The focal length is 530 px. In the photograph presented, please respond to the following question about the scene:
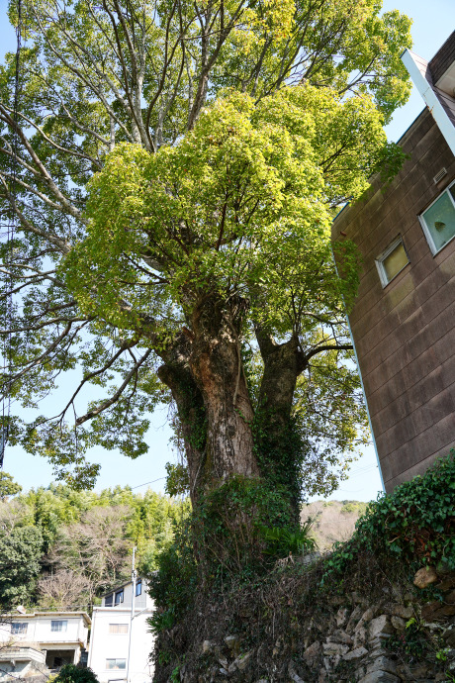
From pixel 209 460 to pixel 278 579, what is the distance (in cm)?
299

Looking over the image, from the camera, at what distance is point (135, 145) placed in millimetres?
9914

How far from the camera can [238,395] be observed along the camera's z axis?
10508mm

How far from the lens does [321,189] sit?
984cm

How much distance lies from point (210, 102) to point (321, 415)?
9.17 metres

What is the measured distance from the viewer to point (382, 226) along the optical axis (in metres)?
9.85

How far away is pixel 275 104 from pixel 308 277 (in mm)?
3453

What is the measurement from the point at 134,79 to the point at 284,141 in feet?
21.1

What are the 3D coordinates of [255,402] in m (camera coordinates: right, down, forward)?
(0.68, 1.46, 12.62)

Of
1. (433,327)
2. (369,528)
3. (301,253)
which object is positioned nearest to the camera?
(369,528)

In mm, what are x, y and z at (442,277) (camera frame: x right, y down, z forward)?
(3245, -962, 7945)

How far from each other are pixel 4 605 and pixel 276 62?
36301mm

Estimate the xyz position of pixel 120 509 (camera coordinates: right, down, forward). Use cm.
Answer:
(-885, 1382, 4344)

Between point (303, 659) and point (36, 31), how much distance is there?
1595 cm

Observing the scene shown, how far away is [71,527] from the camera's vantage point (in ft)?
133

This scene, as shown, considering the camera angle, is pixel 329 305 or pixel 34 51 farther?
pixel 34 51

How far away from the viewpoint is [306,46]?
48.7 feet

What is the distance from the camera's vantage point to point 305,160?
367 inches

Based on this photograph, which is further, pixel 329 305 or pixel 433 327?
pixel 329 305

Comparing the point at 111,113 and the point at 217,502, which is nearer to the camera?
the point at 217,502

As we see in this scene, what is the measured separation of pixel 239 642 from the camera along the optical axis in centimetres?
739

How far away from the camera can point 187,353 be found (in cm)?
1196

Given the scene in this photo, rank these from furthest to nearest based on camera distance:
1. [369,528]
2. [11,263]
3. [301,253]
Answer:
[11,263]
[301,253]
[369,528]
